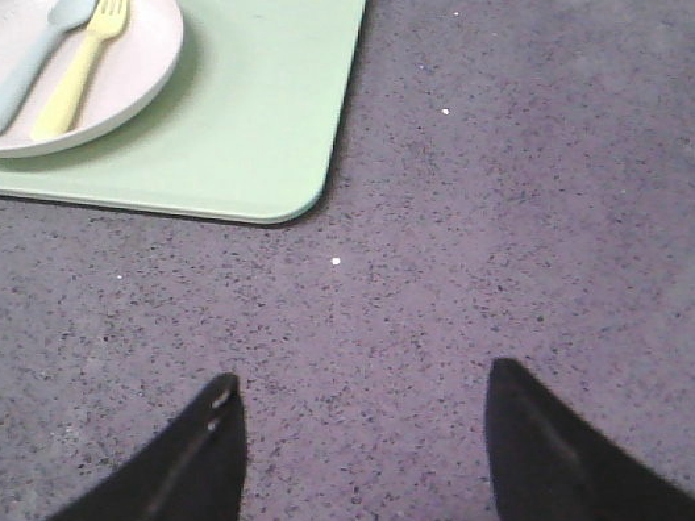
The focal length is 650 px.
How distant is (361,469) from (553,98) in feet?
0.938

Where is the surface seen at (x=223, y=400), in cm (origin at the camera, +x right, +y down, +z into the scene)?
(-1.9, 2.1, 10.1)

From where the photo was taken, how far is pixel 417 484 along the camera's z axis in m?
0.305

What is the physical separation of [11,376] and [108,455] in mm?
72

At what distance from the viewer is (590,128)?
0.429 metres

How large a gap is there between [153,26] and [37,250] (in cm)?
21.2

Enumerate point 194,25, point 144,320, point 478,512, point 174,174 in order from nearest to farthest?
1. point 478,512
2. point 144,320
3. point 174,174
4. point 194,25

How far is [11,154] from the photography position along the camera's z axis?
1.351 ft

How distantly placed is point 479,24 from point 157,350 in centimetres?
34.0

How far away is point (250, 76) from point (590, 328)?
11.34 inches

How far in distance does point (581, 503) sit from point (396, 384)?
26.2cm

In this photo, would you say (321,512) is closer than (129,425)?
Yes

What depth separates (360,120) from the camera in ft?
1.442

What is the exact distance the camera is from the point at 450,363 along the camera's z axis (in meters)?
0.337

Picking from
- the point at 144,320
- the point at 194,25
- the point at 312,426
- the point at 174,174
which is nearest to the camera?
the point at 312,426

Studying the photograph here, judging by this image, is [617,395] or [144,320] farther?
[144,320]

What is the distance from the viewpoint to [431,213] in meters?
0.393

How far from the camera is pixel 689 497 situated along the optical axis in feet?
0.239

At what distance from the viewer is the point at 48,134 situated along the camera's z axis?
1.435 ft

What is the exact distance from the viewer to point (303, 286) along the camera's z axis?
36.7cm

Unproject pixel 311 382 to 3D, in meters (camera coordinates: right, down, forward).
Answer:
(-0.018, 0.062, 0.335)

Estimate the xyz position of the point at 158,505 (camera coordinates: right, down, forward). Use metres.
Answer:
(-0.021, 0.027, 0.075)

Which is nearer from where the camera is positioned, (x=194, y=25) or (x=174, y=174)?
(x=174, y=174)
